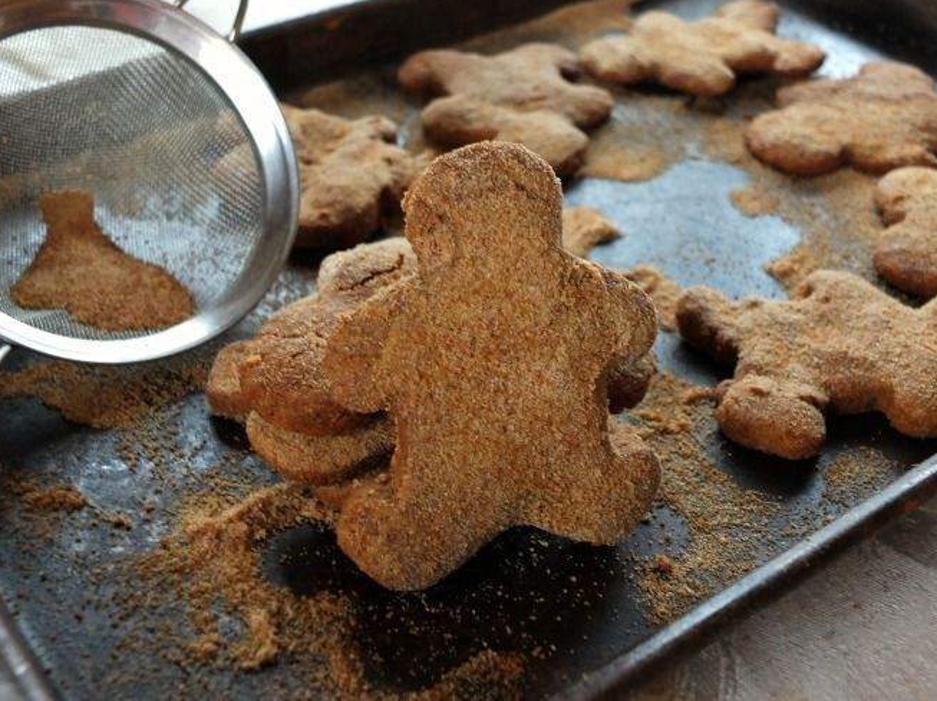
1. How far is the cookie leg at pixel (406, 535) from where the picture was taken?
0.358 meters
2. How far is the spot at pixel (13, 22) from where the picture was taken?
0.415 meters
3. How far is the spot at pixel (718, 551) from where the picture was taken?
0.382 meters
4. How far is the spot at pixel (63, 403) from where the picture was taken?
0.409 meters
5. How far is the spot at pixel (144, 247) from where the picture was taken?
0.448 meters
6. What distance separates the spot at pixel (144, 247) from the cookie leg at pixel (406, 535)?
0.131 meters
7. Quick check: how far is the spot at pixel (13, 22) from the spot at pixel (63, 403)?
0.092 meters
